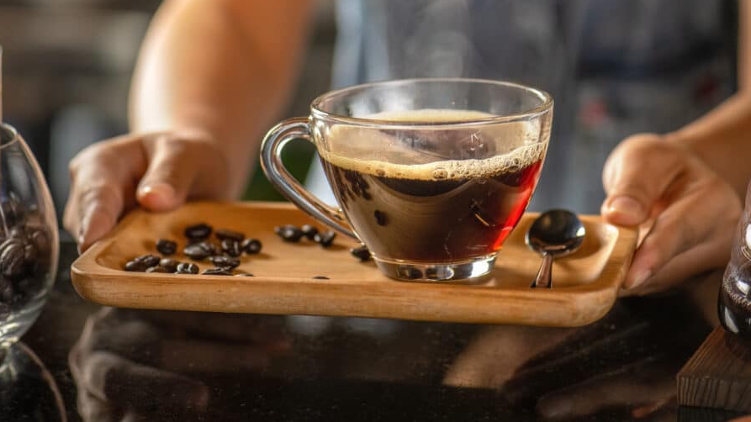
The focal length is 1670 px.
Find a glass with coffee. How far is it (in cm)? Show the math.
Position in the image: (421, 170)
Endpoints: (267, 170), (540, 167)
Apparent size = sqrt((540 - 267)^2 + (170 - 167)^2) = 273 px
Real size: about 10.8 cm
Distance from the camera = focal length * real size / apparent size = 1670 * 10.8 / 273 = 66.1 cm
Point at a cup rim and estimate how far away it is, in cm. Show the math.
Position in the image: (431, 124)
Endpoints: (311, 107), (552, 102)
Apparent size = sqrt((552 - 311)^2 + (107 - 102)^2) = 241 px
Real size: about 9.6 cm
Distance from the camera = focal length * real size / apparent size = 1670 * 9.6 / 241 = 66.5 cm
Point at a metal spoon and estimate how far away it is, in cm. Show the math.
Position in the image: (554, 240)
Endpoints: (533, 287), (566, 210)
Apparent size = sqrt((566 - 533)^2 + (287 - 210)^2) = 84 px
Real size: about 3.5 cm
Distance from the camera = focal length * real size / apparent size = 1670 * 3.5 / 84 = 69.6 cm
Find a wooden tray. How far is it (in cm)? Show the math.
Position in the image: (348, 276)
Endpoints: (76, 263), (619, 284)
Apparent size = sqrt((619 - 76)^2 + (284 - 263)^2) = 543 px
Real size: about 21.0 cm
Distance from the camera = focal length * real size / apparent size = 1670 * 21.0 / 543 = 64.6 cm
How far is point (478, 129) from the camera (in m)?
0.645
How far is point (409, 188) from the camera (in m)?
0.651
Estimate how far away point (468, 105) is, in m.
0.715
